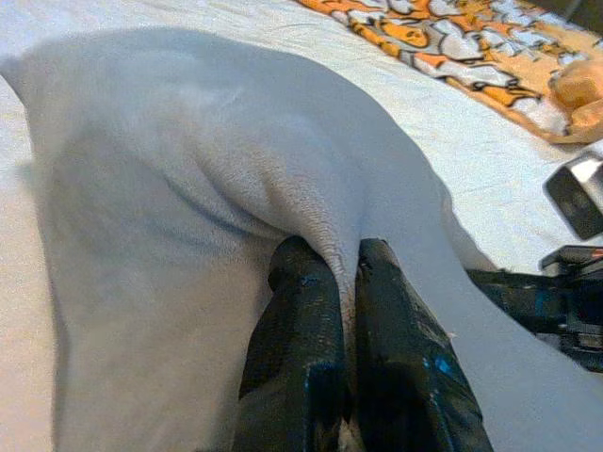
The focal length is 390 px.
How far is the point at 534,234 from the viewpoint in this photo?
44.2cm

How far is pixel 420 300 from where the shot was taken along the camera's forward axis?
0.07 m

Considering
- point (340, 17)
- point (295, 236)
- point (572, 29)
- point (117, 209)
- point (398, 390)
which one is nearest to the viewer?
point (398, 390)

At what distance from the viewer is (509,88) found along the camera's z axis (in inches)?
25.83

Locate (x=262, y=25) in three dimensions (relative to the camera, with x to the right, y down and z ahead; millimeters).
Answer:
(-73, -343, 650)

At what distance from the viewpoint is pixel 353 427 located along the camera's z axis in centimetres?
6.9

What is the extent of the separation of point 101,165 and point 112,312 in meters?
0.06

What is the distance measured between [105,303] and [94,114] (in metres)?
0.08

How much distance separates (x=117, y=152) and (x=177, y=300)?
60 mm

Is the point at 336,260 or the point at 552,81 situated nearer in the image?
the point at 336,260

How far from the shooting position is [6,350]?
21.4 centimetres

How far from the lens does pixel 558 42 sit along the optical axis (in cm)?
102.7

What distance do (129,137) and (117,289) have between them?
0.187 feet

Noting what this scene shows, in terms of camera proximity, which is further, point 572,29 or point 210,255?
point 572,29

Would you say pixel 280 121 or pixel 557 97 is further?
pixel 557 97

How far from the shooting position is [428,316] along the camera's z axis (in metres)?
0.07

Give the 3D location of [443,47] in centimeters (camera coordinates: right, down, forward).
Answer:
(27.0, -35.2, 74.7)

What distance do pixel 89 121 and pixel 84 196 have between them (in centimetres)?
3.1

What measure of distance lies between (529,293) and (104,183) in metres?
0.19

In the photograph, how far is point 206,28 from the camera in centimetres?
59.1

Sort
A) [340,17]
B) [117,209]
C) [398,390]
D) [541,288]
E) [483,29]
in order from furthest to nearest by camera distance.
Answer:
[483,29] > [340,17] > [541,288] > [117,209] > [398,390]

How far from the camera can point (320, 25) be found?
0.71m

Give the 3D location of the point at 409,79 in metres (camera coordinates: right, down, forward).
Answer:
(0.174, -0.247, 0.638)
